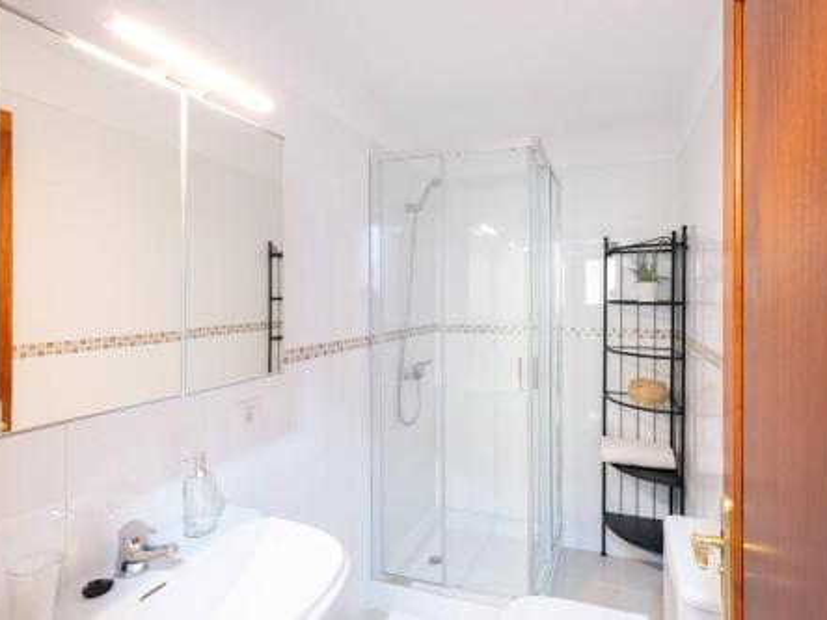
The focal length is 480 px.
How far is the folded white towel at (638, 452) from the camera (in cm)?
252.5
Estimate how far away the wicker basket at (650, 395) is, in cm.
254.7
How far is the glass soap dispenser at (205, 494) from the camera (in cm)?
129.3
